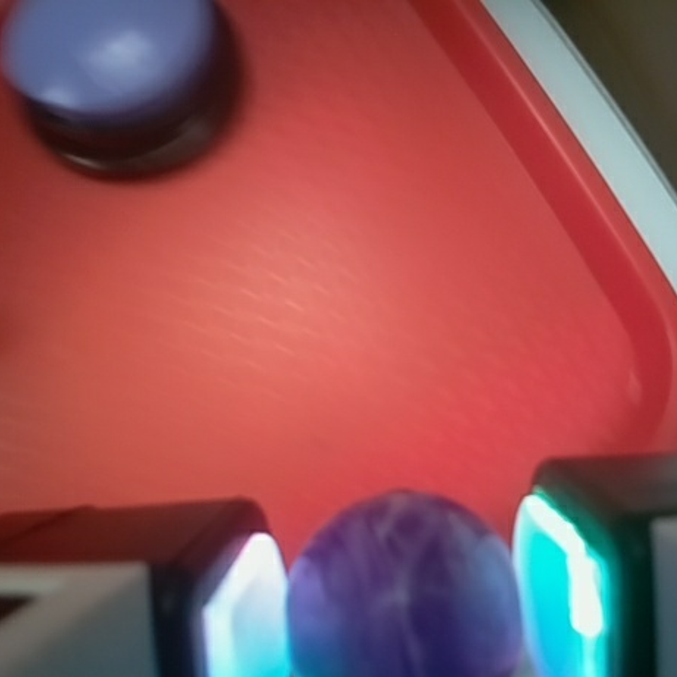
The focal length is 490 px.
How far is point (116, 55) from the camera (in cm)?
15.6
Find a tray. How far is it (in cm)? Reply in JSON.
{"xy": [395, 337], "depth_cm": 18.7}
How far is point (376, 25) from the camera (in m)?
0.20
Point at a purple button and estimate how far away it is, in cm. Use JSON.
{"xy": [116, 66], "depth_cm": 15.6}
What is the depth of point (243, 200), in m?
0.19
